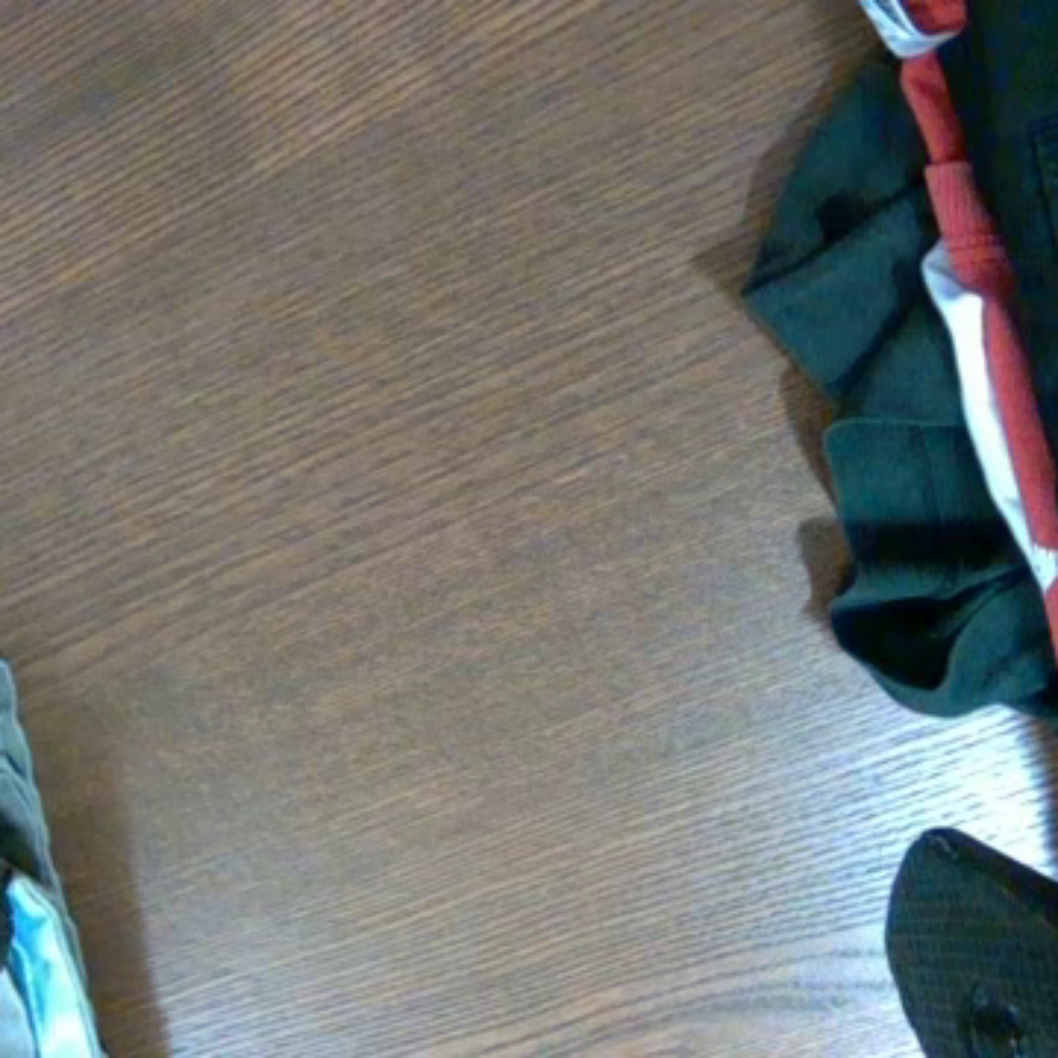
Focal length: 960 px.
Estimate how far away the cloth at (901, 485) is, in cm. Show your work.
Physical span ≈ 14.7 cm
Endpoints: (812, 139), (961, 713)
Span in the image = √((961 − 812)² + (713 − 139)²) = 593 px
Depth = focal length × physical span / span in the image = 960 × 14.7 / 593 = 23.8 cm
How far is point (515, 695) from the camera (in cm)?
26.8
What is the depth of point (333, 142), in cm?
25.2
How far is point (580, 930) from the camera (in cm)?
27.7
